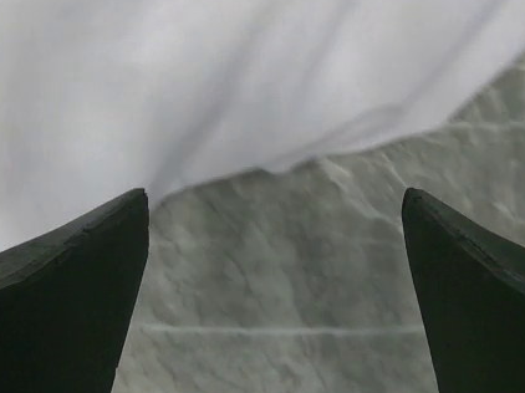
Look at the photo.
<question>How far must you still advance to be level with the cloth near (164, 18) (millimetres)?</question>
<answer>about 44 millimetres</answer>
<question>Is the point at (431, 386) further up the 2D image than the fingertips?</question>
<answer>no</answer>
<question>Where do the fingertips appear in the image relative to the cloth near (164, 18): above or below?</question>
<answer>below</answer>
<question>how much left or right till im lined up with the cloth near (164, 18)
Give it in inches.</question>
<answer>1.4 inches left</answer>
